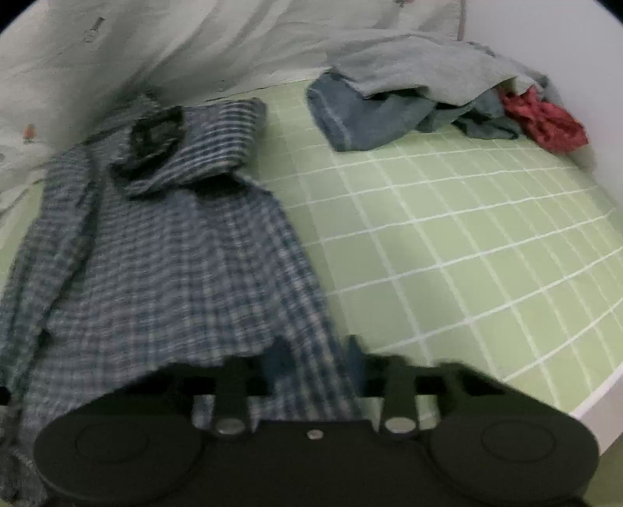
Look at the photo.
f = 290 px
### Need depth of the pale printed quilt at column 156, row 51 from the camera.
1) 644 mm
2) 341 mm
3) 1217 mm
2)

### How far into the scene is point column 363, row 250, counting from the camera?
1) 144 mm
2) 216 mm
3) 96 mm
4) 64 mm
2)

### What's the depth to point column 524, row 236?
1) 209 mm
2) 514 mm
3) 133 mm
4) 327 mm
1)

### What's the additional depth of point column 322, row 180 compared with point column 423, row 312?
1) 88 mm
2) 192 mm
1)

